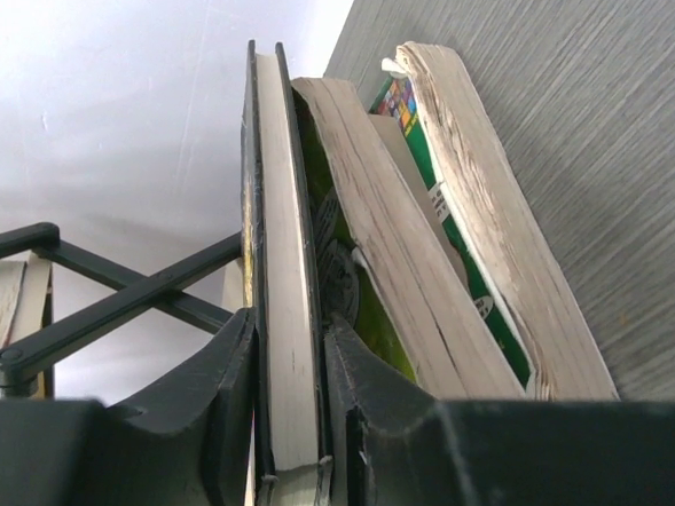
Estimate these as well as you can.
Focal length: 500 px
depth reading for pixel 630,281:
176 mm
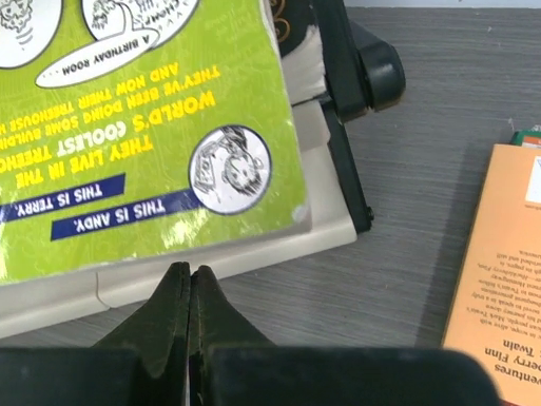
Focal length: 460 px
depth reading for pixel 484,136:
389 mm
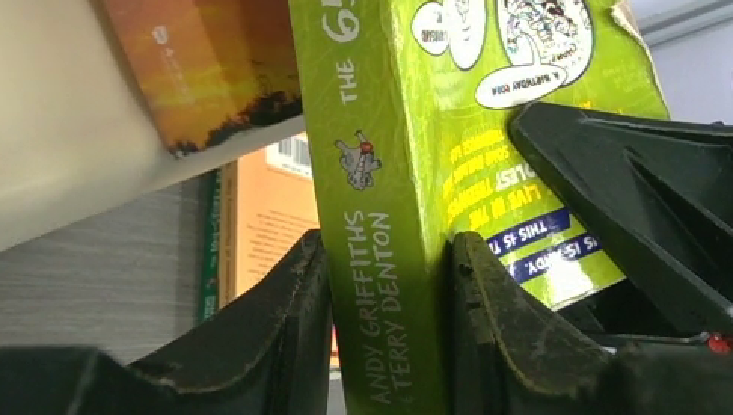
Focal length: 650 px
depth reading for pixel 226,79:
144 mm
